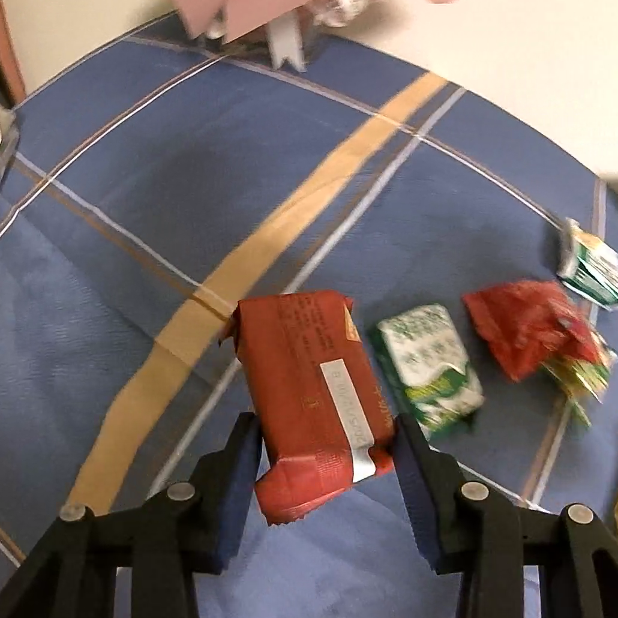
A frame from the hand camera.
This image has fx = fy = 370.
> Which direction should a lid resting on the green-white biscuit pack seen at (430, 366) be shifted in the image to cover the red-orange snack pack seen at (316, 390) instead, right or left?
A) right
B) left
B
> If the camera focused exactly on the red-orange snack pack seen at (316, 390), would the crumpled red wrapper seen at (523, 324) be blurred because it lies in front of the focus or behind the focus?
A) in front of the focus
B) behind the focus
B
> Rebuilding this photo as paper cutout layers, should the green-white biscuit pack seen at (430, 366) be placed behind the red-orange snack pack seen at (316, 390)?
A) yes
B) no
A
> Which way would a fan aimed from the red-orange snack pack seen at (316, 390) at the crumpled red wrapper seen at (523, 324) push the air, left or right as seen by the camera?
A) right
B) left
A
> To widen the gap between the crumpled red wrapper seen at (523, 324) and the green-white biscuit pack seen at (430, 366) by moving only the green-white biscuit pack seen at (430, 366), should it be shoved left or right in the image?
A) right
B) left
B
